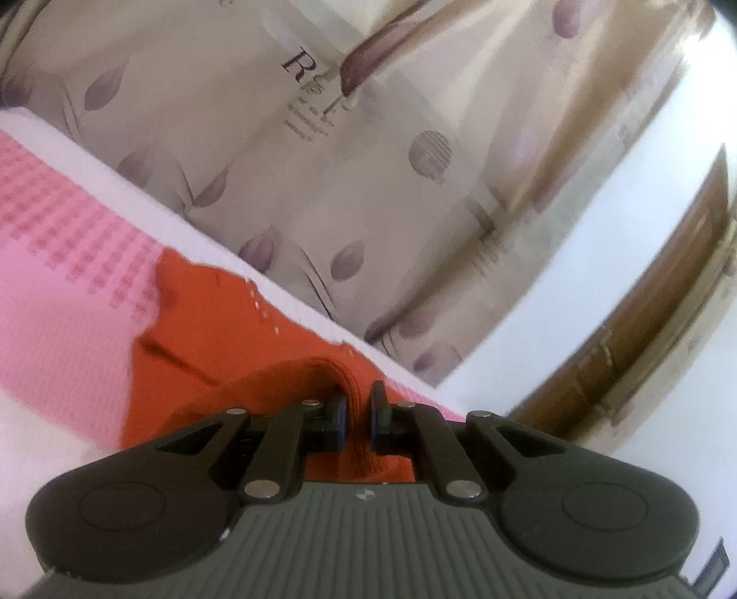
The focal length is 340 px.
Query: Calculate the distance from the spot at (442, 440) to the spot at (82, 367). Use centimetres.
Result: 24.8cm
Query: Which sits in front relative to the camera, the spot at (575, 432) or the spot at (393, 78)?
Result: the spot at (393, 78)
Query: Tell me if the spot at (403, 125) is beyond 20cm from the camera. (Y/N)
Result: Y
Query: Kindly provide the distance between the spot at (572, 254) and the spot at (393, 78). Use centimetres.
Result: 58.7cm
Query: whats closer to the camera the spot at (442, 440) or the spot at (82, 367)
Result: the spot at (442, 440)
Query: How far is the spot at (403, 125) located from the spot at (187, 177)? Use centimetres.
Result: 33.3cm
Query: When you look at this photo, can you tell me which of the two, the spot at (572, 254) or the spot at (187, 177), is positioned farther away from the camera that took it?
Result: the spot at (572, 254)
